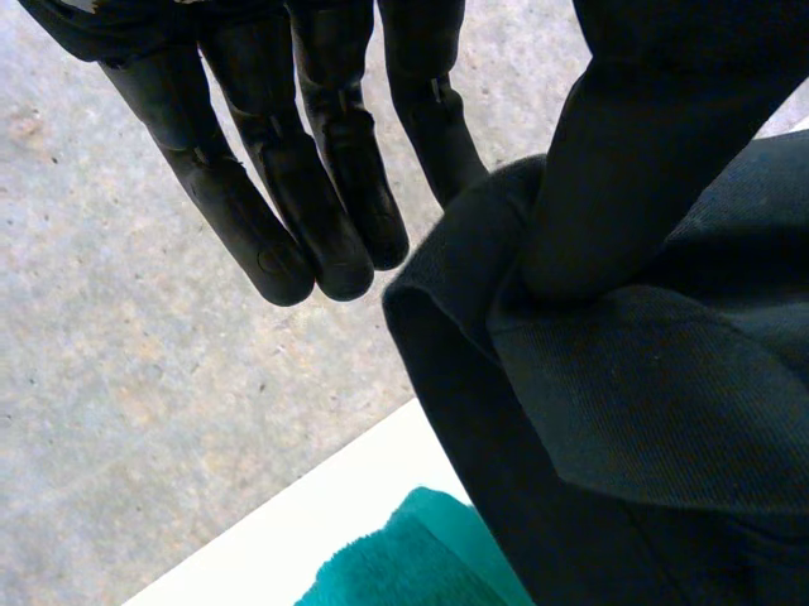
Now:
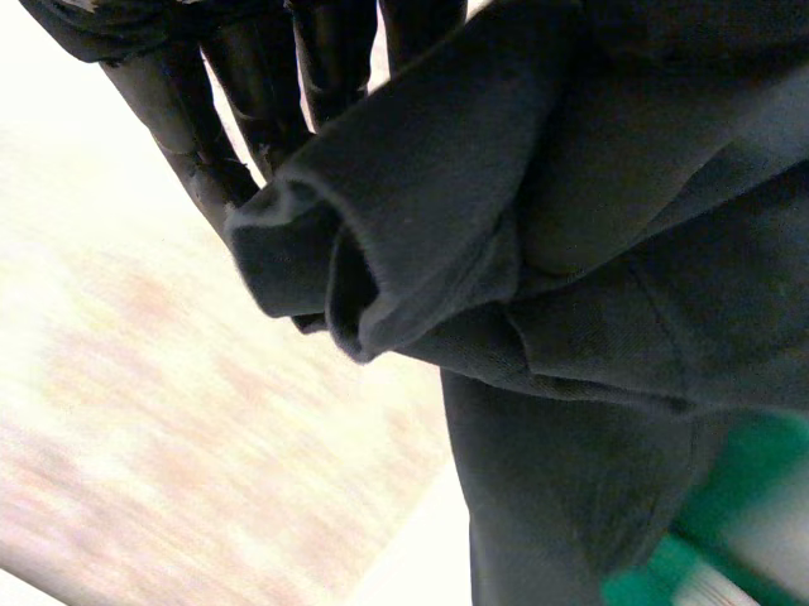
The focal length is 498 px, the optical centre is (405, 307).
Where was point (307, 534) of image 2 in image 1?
[107, 492]
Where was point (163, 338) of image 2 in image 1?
[23, 193]
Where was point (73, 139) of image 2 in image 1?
out of view
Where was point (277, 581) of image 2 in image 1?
[43, 539]
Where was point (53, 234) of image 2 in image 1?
out of view
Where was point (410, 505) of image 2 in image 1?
[246, 497]
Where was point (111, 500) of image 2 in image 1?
out of view
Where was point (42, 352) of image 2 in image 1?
out of view
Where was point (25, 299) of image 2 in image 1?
out of view
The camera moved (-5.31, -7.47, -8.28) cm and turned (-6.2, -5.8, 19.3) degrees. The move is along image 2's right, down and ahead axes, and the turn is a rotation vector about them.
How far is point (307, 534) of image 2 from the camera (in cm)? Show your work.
Match in image 1: (107, 492)
Lens distortion: small
Without the rotation = (107, 492) rotated by (6.2, 5.8, -19.3) degrees = (242, 498)
Shift in x = 242 - 307 = -65 px
Pixels from centre = 242 - 405 = -163 px
Depth = (focal length * move right - pixels from centre * move ahead) / shift = (498 * (-5.31) - (-163) * (-8.28)) / (-65) = (-2644.38 - 1349.64) / (-65) = -3994.02 / (-65) = 61.4 cm
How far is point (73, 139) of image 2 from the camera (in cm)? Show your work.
Match in image 1: out of view, so can't triangulate
Depth by eye ≈ 52.7 cm
